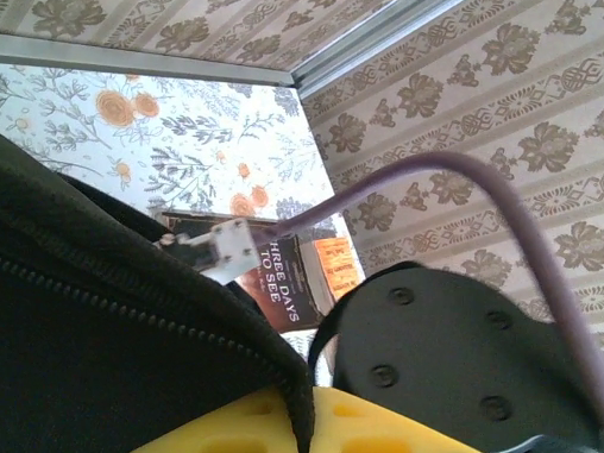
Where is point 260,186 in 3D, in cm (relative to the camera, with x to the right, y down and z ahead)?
(-5.4, -5.2, 60.6)

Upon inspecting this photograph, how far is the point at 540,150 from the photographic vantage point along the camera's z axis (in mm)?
627

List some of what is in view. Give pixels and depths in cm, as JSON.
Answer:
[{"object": "dark book", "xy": [290, 282], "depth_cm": 57.1}]

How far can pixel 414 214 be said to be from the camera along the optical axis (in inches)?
29.28

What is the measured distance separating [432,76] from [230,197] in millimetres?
362

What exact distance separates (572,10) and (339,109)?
0.349m

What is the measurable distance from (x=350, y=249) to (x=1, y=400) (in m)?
0.571

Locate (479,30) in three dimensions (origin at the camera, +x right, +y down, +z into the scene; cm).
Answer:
(24.4, -26.9, 64.3)

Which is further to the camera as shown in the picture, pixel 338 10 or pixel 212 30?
pixel 338 10

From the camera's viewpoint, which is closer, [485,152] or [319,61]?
[485,152]

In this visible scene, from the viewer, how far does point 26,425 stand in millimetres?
144

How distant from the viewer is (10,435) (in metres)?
0.145

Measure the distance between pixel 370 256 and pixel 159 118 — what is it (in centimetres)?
43.7

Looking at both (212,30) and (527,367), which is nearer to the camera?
(527,367)

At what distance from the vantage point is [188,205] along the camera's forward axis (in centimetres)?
50.3

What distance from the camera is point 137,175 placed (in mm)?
464

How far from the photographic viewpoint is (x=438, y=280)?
13.7cm

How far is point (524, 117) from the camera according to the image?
0.630 meters
